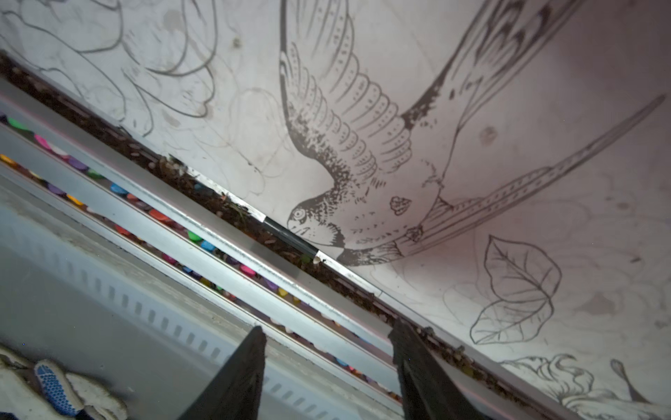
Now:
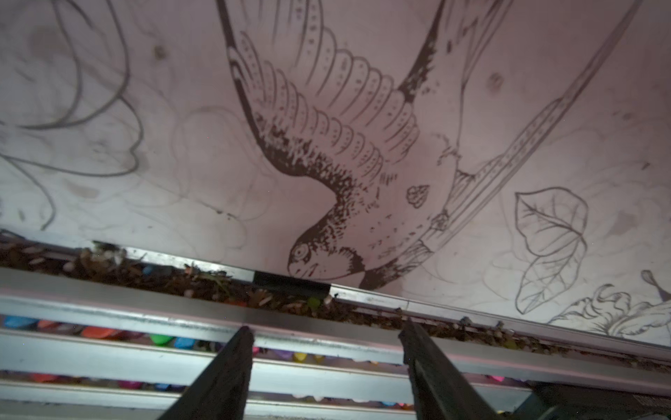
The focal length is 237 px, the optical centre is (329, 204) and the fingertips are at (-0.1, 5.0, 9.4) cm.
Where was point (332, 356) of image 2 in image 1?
[305, 303]
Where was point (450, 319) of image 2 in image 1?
[416, 323]
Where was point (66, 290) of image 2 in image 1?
[147, 180]
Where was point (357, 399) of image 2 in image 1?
[317, 346]
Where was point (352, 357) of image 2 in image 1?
[321, 312]
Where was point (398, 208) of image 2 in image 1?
[381, 210]
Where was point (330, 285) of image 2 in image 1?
[317, 249]
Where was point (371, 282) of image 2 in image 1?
[347, 259]
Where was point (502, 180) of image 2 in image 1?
[478, 220]
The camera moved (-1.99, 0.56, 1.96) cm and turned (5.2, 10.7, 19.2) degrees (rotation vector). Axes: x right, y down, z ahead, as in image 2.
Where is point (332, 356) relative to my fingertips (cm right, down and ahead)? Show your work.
In image 1: (305, 303)
Lens distortion: small, but non-square pixels can throw off triangulation
Depth ≈ 11.8 cm
Right of the camera ≈ 0.2 cm
Down from the camera ≈ 7.1 cm
From the fingertips = (right, down, depth) − fingertips = (0.2, 7.1, 11.8) − (-0.1, 5.0, 9.4) = (0.3, 2.1, 2.4) cm
Is that point where the fingertips would close? no
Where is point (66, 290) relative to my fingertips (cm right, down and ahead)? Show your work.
In image 1: (147, 180)
Lens distortion: small, but non-square pixels can throw off triangulation
Depth ≈ 8.6 cm
Right of the camera ≈ -9.6 cm
Down from the camera ≈ 2.9 cm
From the fingertips = (right, down, depth) − fingertips = (-9.6, 2.9, 8.6) − (-0.1, 5.0, 9.4) = (-9.5, -2.1, -0.8) cm
Is that point where the fingertips would close? no
